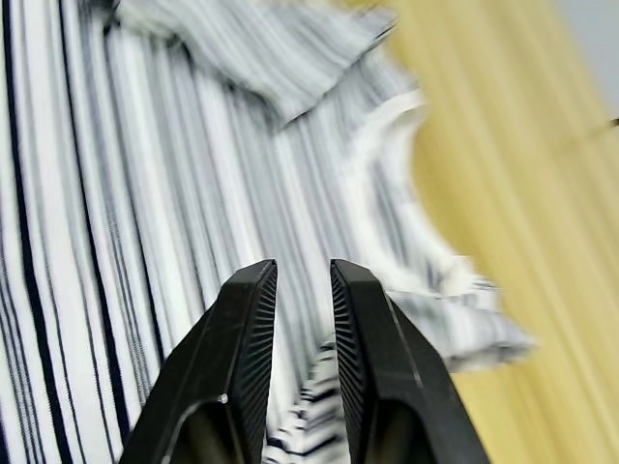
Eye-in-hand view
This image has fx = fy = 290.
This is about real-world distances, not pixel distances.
Question: Say how far the point at column 375, row 319 is from the point at column 450, row 350.
Answer: approx 115 mm

Question: Is the point at column 616, row 256 less than 200 mm out from the lens? (Y/N)
Answer: N

Question: Range to the point at column 401, row 324?
Answer: The depth is 63 mm.

Question: distance camera the point at column 390, row 310
Answer: Close to 65 mm.

Question: Determine whether the point at column 234, row 284 or the point at column 609, row 428 is closer to the camera.
Answer: Closer: the point at column 234, row 284

Question: For the log: distance between the point at column 616, row 256 and the point at column 390, row 310?
Answer: That's roughly 427 mm.

